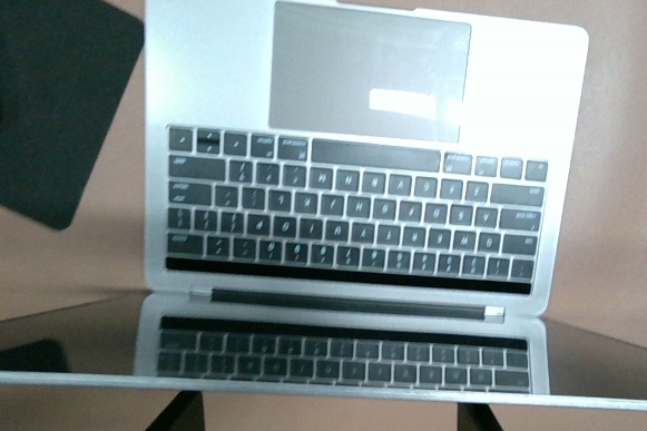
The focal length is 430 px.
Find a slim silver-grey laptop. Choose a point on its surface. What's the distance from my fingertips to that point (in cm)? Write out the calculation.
Where the fingertips would meet: at (332, 398), depth: about 16.4 cm
Slim silver-grey laptop: at (358, 164), depth: about 30.6 cm
Ahead = object depth - fingertip depth = 30.6 - 16.4 = 14.2 cm
Right of the fingertips: about 0.9 cm
Down from the fingertips: about -11.2 cm
Distance = sqrt(ahead^2 + right^2 + down^2) = sqrt(14.2^2 + 0.9^2 + (-11.2)^2) = 18.1 cm
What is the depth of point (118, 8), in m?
0.288
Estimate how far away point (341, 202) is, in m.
0.310
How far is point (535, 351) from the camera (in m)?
0.207
